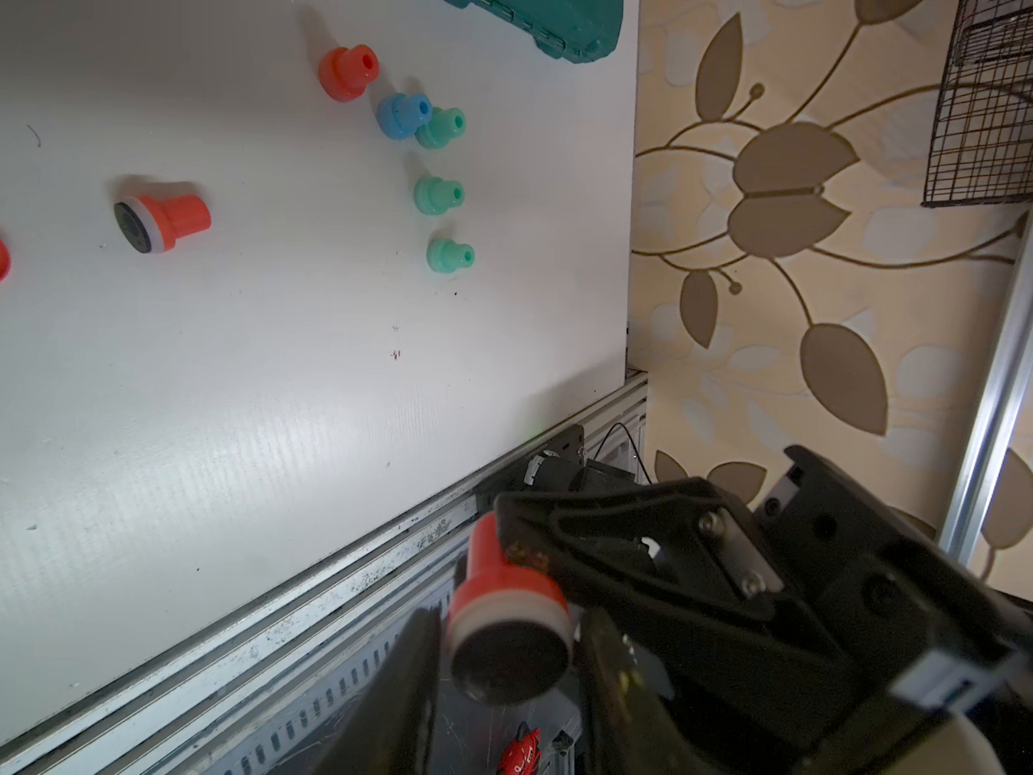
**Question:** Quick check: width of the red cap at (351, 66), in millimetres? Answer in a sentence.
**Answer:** From the image, the width of the red cap at (351, 66) is estimated at 40 mm.

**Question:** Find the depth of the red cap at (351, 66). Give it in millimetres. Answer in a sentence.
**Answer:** The red cap at (351, 66) sits 263 mm from the camera.

